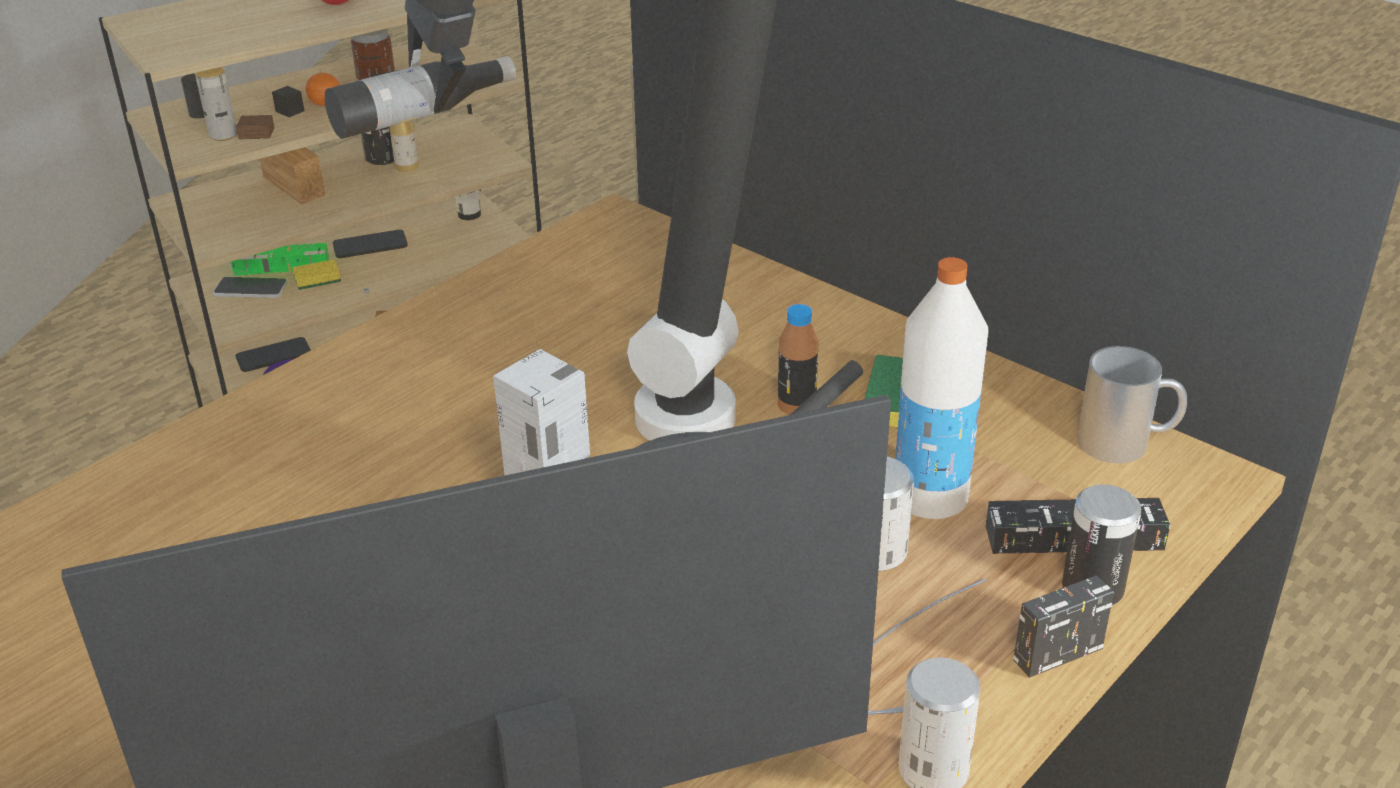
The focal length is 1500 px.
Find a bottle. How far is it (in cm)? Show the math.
Location: (941, 393)
Edges: (901, 383), (980, 392)
Apparent size = √((980 − 901)² + (392 − 383)²) = 80 px
Actual size ≈ 8.6 cm
Distance = focal length × actual size ÷ apparent size = 1500 × 8.6 ÷ 80 = 161.2 cm
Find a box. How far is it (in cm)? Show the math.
Location: (1062, 626)
Edges: (1016, 644), (1110, 607)
Apparent size = √((1110 − 1016)² + (644 − 607)²) = 101 px
Actual size ≈ 10.2 cm
Distance = focal length × actual size ÷ apparent size = 1500 × 10.2 ÷ 101 = 151.5 cm
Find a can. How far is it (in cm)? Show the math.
Location: (938, 724)
Edges: (903, 720), (974, 727)
Apparent size = √((974 − 903)² + (727 − 720)²) = 71 px
Actual size ≈ 6.3 cm
Distance = focal length × actual size ÷ apparent size = 1500 × 6.3 ÷ 71 = 133.1 cm
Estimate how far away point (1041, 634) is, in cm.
148.3
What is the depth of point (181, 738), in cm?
103.2
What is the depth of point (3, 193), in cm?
359.1
